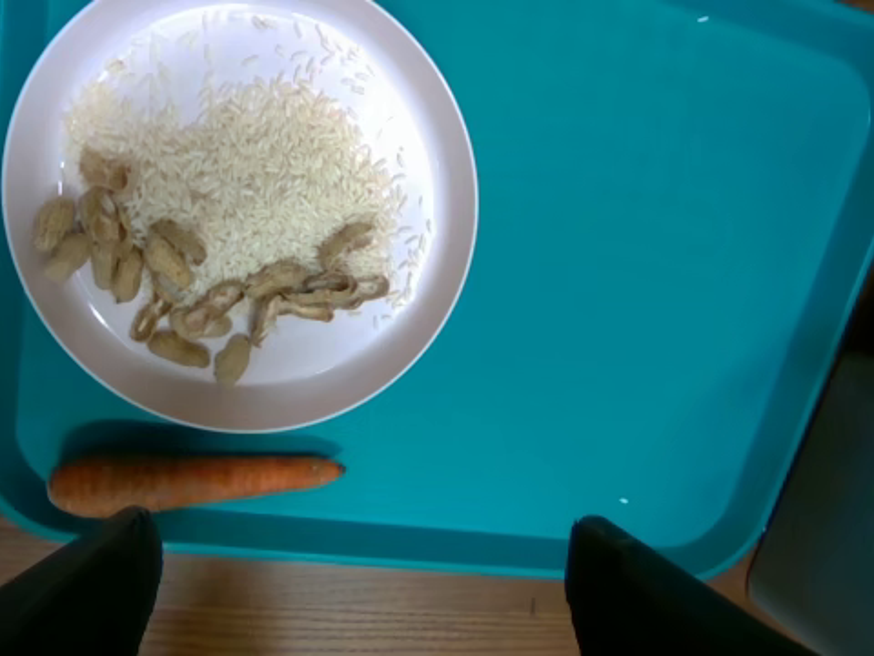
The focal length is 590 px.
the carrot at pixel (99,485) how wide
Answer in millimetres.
20 millimetres
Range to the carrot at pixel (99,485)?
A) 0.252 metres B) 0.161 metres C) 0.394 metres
A
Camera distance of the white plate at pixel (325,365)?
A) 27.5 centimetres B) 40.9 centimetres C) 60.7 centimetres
A
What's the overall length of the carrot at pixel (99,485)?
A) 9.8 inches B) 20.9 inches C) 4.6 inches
C
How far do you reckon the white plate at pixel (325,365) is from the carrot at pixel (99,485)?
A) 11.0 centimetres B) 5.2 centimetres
A
